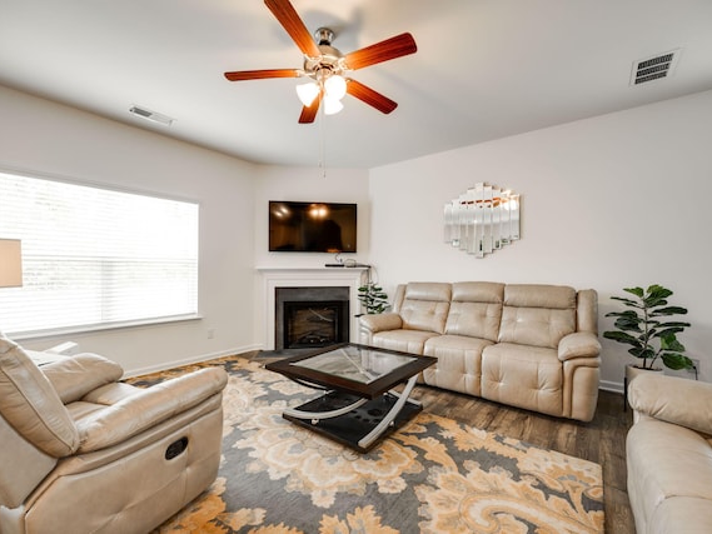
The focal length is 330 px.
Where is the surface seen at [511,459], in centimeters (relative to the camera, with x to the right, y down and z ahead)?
(94, 117, 197)

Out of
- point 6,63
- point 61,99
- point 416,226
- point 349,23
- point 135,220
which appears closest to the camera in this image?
point 349,23

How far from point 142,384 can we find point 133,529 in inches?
91.0

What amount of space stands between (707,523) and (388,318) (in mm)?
2902

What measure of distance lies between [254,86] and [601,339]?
394 cm

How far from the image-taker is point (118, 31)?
2067 mm

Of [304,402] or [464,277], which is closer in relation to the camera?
[304,402]

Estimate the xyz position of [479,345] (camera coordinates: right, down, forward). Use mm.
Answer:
(1118, 709, 2928)

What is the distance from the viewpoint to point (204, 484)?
1.60 meters

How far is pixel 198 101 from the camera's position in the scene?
2924 millimetres

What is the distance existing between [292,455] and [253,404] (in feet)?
2.89

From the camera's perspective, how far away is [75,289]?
312cm

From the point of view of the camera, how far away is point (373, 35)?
208 cm

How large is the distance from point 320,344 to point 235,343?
1166 mm

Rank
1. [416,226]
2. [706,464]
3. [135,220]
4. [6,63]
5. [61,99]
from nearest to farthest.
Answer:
1. [706,464]
2. [6,63]
3. [61,99]
4. [135,220]
5. [416,226]

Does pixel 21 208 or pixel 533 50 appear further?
pixel 21 208

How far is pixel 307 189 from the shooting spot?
4.75 meters

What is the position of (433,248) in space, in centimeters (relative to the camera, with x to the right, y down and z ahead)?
(104, -25, 432)

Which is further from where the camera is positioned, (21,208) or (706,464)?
(21,208)

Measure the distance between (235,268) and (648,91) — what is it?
4.68 meters

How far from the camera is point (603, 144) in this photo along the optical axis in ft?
10.4

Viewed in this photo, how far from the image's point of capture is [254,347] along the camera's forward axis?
15.1ft

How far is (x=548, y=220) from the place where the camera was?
350 centimetres
